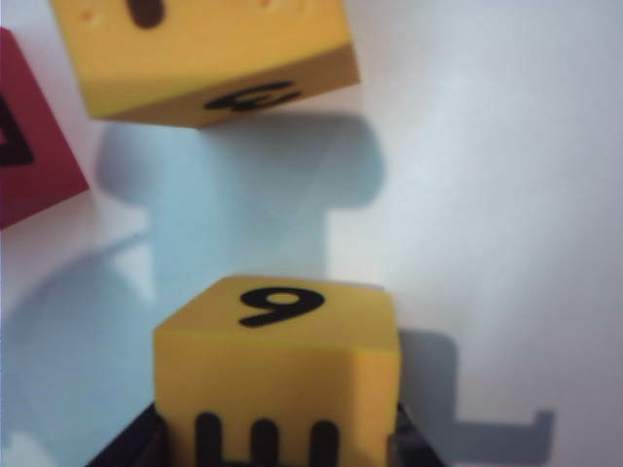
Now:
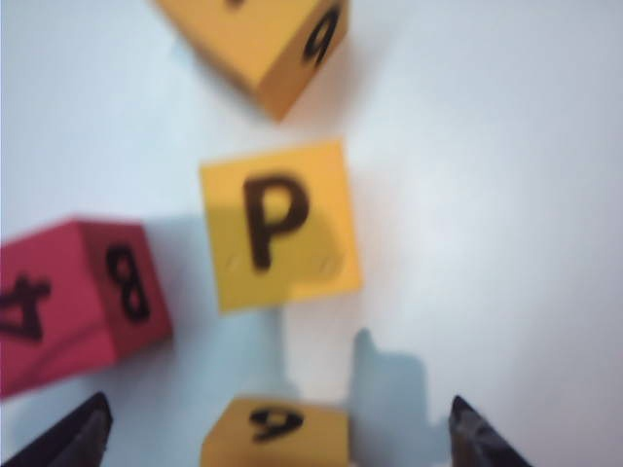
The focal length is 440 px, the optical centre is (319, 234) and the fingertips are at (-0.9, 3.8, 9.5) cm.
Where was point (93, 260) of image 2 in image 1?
out of view
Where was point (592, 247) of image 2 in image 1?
out of view
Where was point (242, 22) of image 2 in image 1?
out of view
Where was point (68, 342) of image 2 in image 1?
out of view
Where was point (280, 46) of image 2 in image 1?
out of view
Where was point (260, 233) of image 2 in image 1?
out of view
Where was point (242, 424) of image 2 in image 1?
[231, 304]
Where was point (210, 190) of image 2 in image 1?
out of view
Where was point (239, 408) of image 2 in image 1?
[228, 285]
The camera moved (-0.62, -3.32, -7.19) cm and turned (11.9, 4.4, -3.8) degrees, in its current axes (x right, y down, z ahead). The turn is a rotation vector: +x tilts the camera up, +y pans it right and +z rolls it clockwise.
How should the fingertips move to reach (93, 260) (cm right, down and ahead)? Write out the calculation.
Same point in image 1: out of view, so can't triangulate
Depth ≈ 15.7 cm
Right of the camera = (x − centre x) × depth / focal length = (93 − 319) × 15.7 / 440 = -8.1 cm
Down from the camera = (y − centre y) × depth / focal length = (260 − 234) × 15.7 / 440 = 0.9 cm
From the fingertips = (right, down, depth) − fingertips = (-8.1, 0.9, 15.7) − (-0.9, 3.8, 9.5) = (-7.2, -2.9, 6.2) cm
Would the fingertips close on that exact spot? no
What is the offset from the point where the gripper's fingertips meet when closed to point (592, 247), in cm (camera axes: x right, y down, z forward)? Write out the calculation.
Same point in image 1: out of view, so can't triangulate
Depth ≈ 19.1 cm
Right of the camera ≈ 11.7 cm
Down from the camera ≈ 0.6 cm
From the fingertips = (right, down, depth) − fingertips = (11.7, 0.6, 19.1) − (-0.9, 3.8, 9.5) = (12.6, -3.2, 9.6) cm
Would the fingertips close on that exact spot? no
